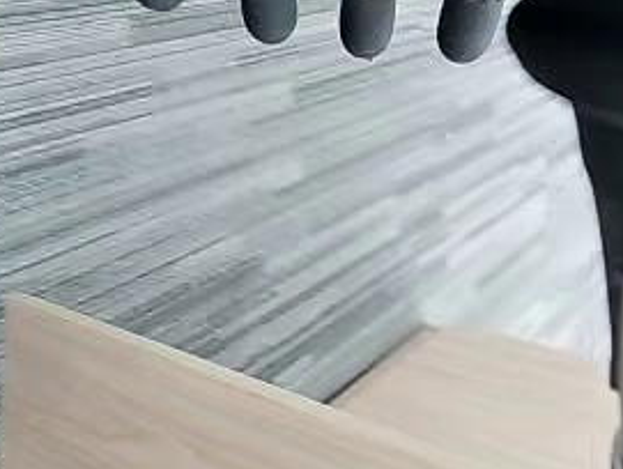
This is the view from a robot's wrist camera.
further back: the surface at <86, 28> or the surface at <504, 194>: the surface at <504, 194>
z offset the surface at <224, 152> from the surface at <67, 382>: 32 cm
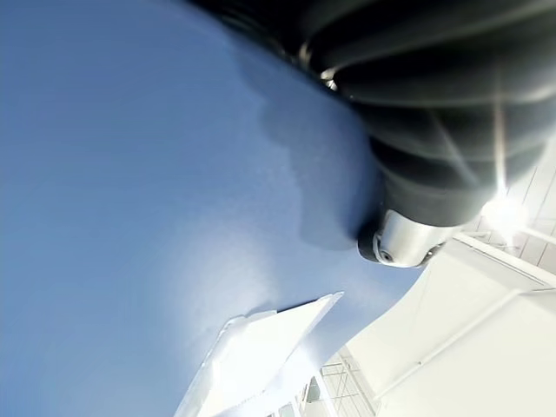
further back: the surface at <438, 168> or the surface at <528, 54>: the surface at <438, 168>
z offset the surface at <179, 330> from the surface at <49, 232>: 4 cm
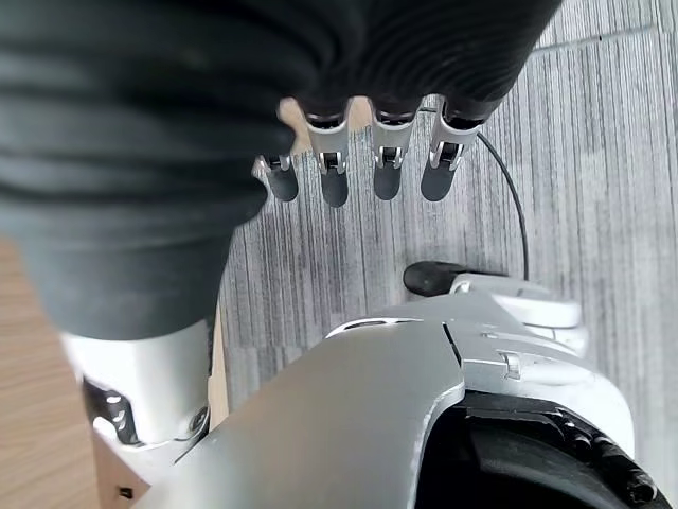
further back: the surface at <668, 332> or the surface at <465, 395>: the surface at <668, 332>
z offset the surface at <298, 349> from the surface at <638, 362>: 20 cm
